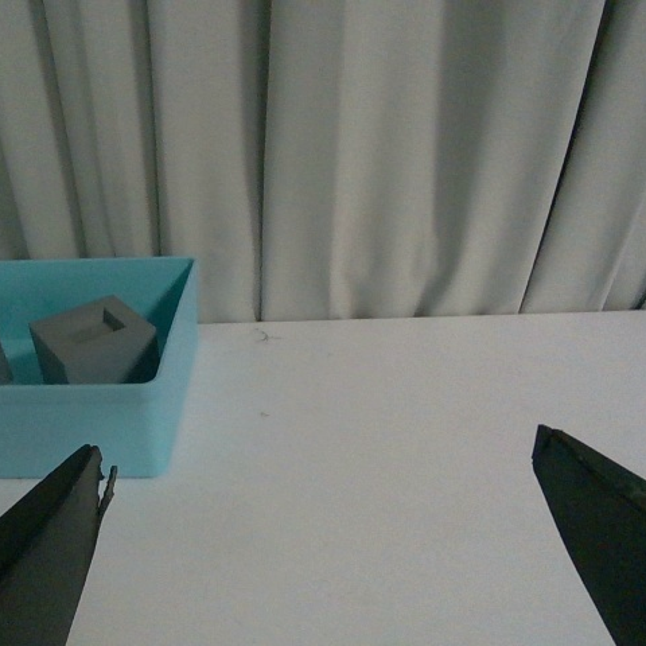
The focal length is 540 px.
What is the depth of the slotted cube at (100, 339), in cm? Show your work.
Real span ≈ 11.6 cm
Opposite edges: (32, 339), (156, 339)
Apparent span = 156 - 32 = 124 px
Distance = focal length * real span / apparent span = 540 * 11.6 / 124 = 50.5 cm
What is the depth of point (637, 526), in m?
0.08
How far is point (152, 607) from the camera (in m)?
0.36
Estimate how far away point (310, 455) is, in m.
0.48
